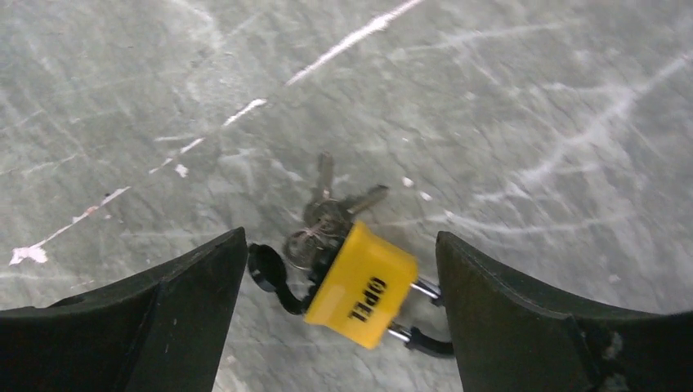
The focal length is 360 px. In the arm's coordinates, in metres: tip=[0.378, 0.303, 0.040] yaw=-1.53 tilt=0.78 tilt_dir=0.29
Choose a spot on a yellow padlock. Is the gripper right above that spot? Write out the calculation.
Yellow padlock: pixel (371, 277)
Spot straight below the gripper: (342, 236)
Offset right in the image ≈ 0.013 m
Offset up in the image ≈ -0.016 m
Image right, in the arm's axes = (cos(yaw), sin(yaw)) = (cos(-1.53), sin(-1.53)) = (0.041, -0.999)
Image up, in the arm's axes = (-sin(yaw), cos(yaw)) = (0.999, 0.041)
Move = offset right × image right + offset up × image up = 0.013 × (0.041, -0.999) + (-0.016) × (0.999, 0.041) = (-0.015, -0.014) m
New position = tip + move = (0.378, 0.303) + (-0.015, -0.014) = (0.363, 0.289) m
Distance to move = √((-0.015)² + (-0.014)²) = 0.021 m
Lined up (within 0.02 m)? 0.021 ≥ 0.02, so no
